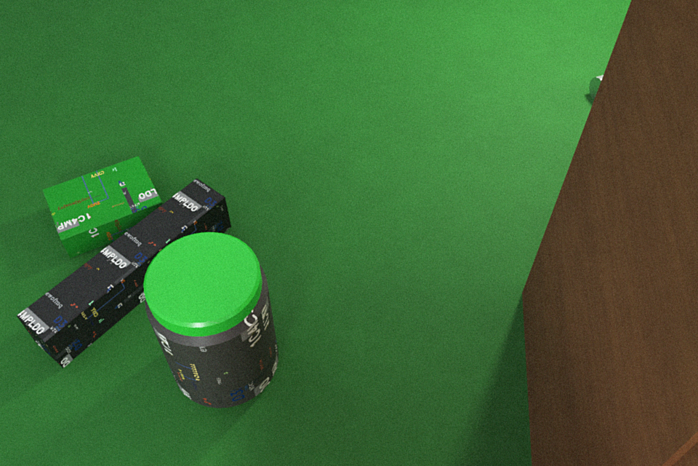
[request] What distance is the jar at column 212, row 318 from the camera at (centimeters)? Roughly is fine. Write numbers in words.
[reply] forty-one centimetres
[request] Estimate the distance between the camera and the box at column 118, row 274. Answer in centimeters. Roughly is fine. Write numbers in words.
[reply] fifty-three centimetres
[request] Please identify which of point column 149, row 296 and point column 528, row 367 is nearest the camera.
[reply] point column 149, row 296
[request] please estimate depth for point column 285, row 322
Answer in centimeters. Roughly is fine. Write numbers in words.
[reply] fifty-five centimetres
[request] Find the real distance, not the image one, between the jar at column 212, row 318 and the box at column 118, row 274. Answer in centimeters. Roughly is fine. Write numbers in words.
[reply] fifteen centimetres
